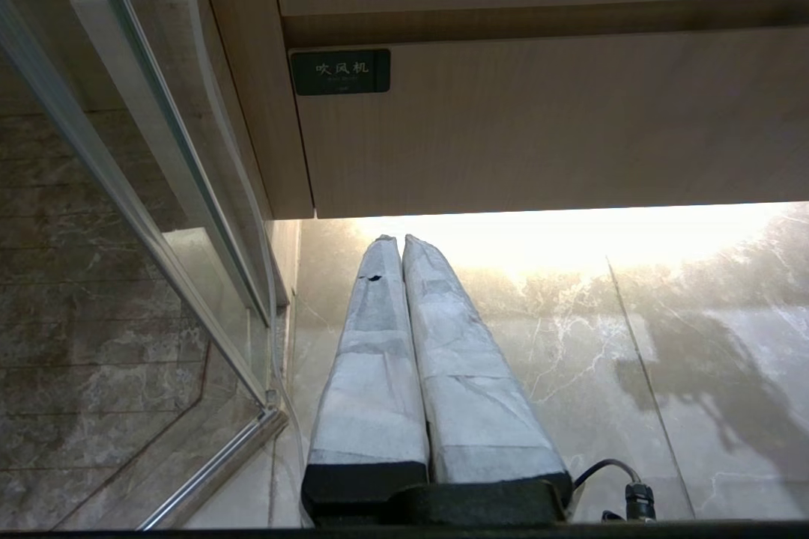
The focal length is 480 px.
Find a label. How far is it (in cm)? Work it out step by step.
Location: (339, 72)
Opposite edges: (292, 73), (390, 70)
Size in pixels = sqrt((390 - 292)^2 + (73 - 70)^2) = 98 px
Real size ≈ 9.4 cm
Distance from the camera = focal length * real size / size in pixels = 480 * 9.4 / 98 = 46.0 cm
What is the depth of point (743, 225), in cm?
78.8
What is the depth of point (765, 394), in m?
0.659
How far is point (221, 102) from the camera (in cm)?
43.9
